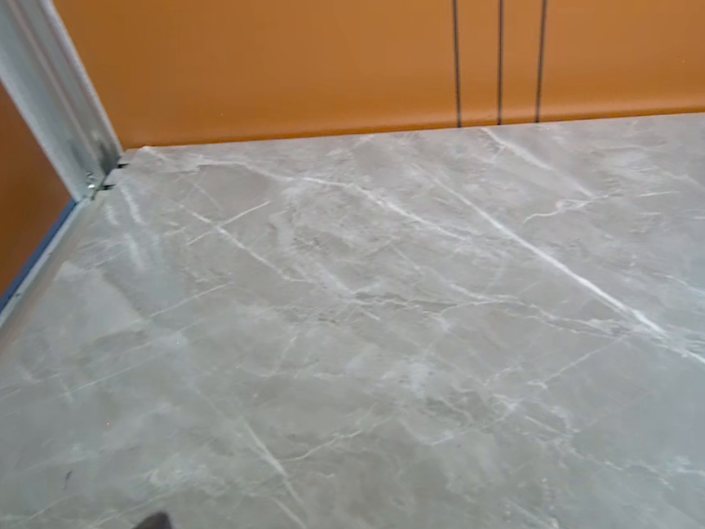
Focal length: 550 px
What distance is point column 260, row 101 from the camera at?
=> Roughly 0.511 m.
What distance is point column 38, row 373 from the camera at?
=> Roughly 0.369 m.
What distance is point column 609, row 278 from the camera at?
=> Roughly 0.330 m.
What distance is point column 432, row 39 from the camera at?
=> Roughly 0.451 m.
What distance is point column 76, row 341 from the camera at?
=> Roughly 0.382 m.
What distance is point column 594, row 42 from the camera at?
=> Roughly 0.431 m.
